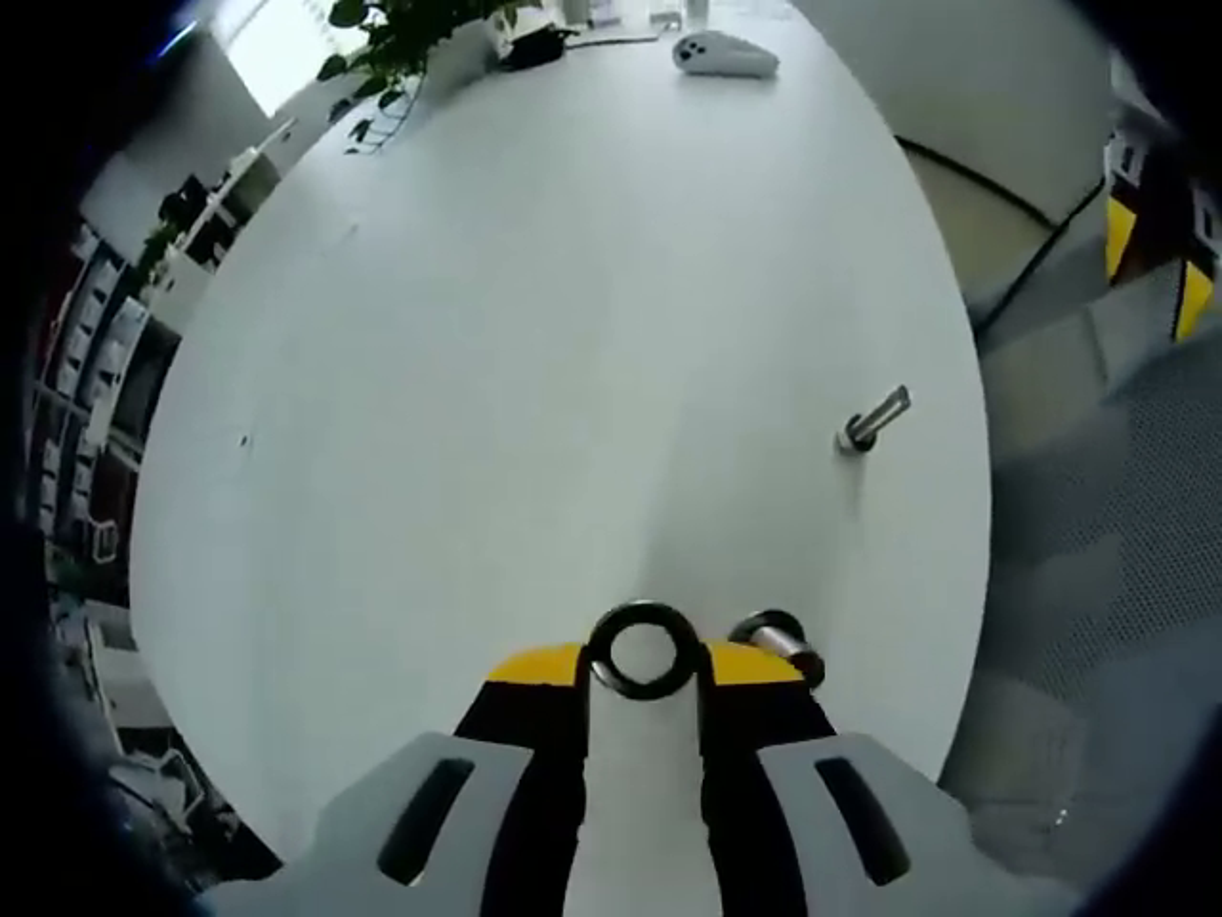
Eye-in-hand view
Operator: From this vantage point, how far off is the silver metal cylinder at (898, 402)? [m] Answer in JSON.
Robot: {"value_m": 0.138}
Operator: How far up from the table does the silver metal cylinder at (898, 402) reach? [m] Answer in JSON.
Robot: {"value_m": 0.065}
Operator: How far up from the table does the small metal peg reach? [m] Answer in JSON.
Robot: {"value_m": 0.065}
